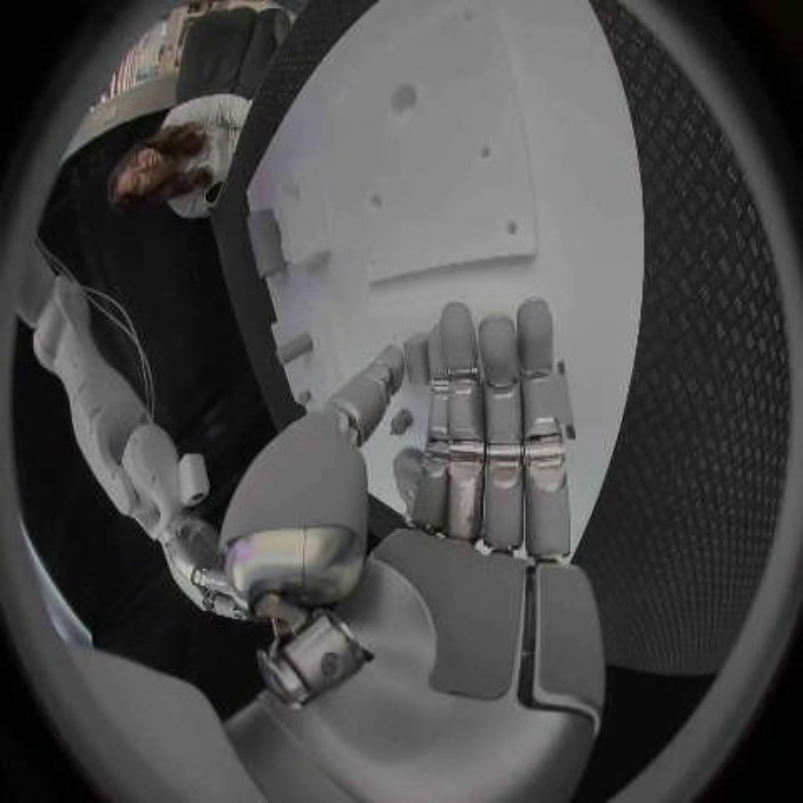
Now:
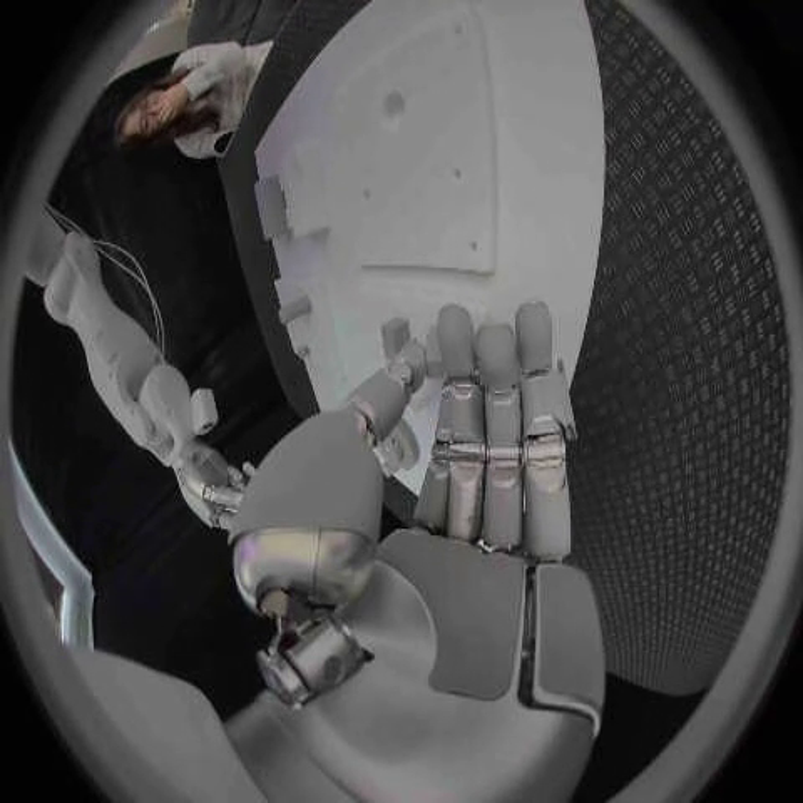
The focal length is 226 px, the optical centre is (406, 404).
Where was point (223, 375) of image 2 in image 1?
[216, 438]
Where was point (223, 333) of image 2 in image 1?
[219, 392]
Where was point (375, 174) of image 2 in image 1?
[385, 176]
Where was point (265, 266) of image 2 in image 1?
[260, 311]
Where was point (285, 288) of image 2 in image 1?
[282, 330]
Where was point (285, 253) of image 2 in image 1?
[281, 292]
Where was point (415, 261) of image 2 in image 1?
[440, 261]
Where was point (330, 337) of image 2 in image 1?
[335, 375]
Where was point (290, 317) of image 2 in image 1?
[288, 357]
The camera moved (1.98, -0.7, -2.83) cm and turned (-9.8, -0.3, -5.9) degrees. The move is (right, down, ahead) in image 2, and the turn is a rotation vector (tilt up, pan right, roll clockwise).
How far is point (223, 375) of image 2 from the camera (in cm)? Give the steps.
Match in image 1: (216, 438)
Lens distortion: too large to triangulate
Depth ≈ 87.3 cm
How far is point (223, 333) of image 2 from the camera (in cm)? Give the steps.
Match in image 1: (219, 392)
Lens distortion: too large to triangulate
Depth ≈ 80.7 cm
